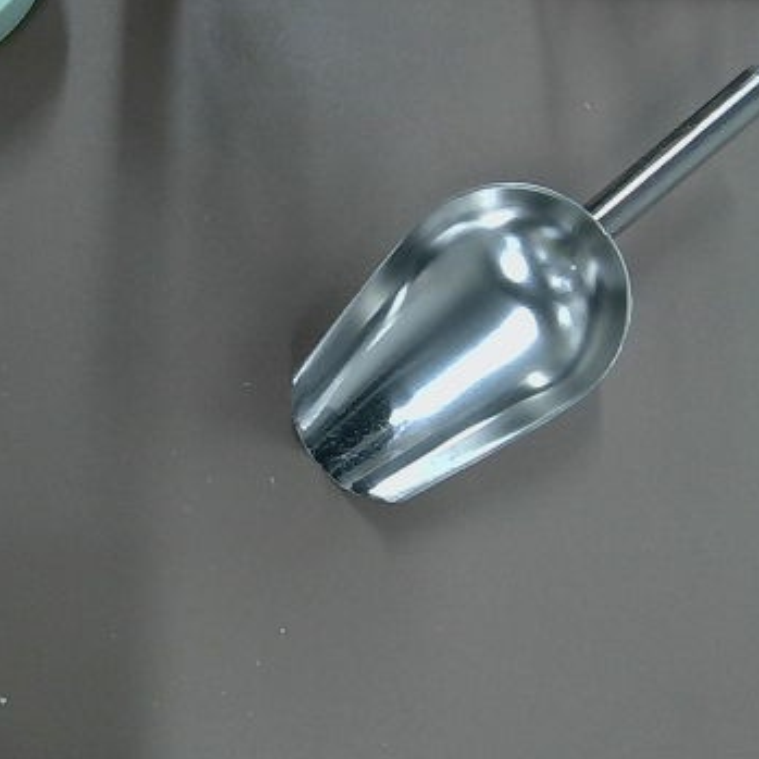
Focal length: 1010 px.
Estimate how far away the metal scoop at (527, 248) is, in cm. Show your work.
Actual size ≈ 8.7 cm
Endpoints: (474, 189), (618, 349)
Size in pixels = √((618 - 474)² + (349 - 189)²) = 215 px
Depth = focal length · actual size / size in pixels = 1010 · 8.7 / 215 = 40.9 cm
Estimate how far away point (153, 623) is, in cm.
42.0
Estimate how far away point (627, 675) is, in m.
0.42
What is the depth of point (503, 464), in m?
0.43
